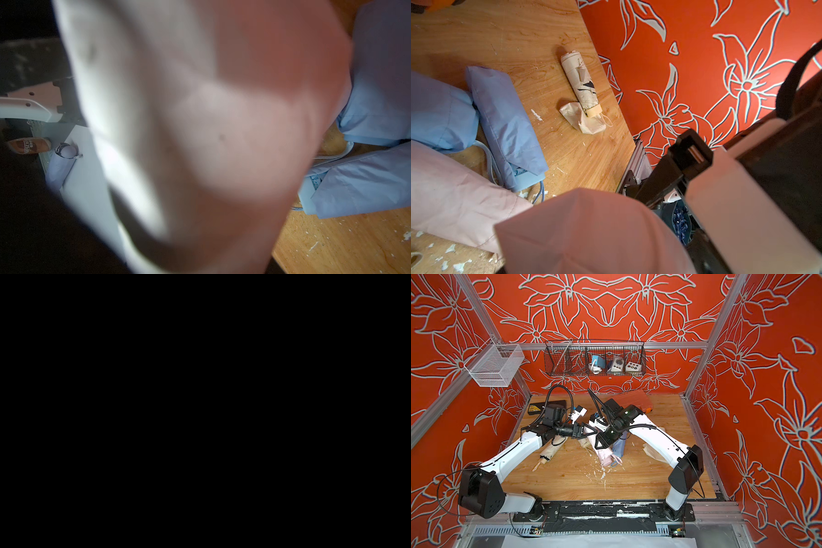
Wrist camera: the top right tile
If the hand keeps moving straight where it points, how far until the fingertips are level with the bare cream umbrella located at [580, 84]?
The bare cream umbrella located at [580, 84]: 38.6 cm.

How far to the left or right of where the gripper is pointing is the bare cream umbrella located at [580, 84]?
Approximately 10.4 cm left.

